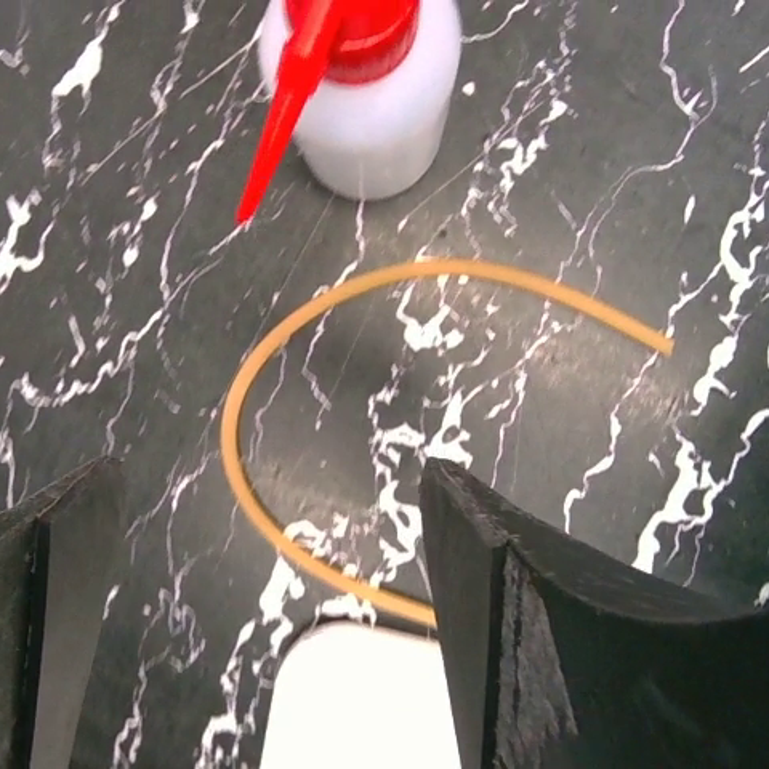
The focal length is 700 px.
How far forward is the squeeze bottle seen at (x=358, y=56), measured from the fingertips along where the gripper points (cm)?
approx. 8.6 centimeters
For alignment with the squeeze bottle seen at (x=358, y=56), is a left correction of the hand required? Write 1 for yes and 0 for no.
0
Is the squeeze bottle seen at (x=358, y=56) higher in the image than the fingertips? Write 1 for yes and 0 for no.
1
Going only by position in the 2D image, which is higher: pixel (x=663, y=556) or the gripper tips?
the gripper tips
